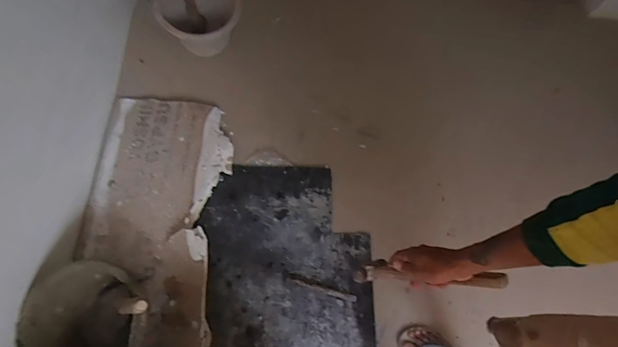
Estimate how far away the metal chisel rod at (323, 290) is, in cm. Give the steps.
Edges: (288, 276), (356, 300)
Real size across the view ≈ 20.1 cm
Size in pixels = √((356 − 288)² + (300 − 276)²) = 72 px
Focal length ≈ 380 px
Depth = focal length × real size ÷ size in pixels = 380 × 20.1 ÷ 72 = 106.1 cm
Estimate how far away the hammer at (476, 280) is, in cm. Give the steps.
Edges: (356, 270), (508, 277)
Real size across the view ≈ 25.8 cm
Size in pixels = √((508 − 356)² + (277 − 270)²) = 152 px
Depth = focal length × real size ÷ size in pixels = 380 × 25.8 ÷ 152 = 64.5 cm
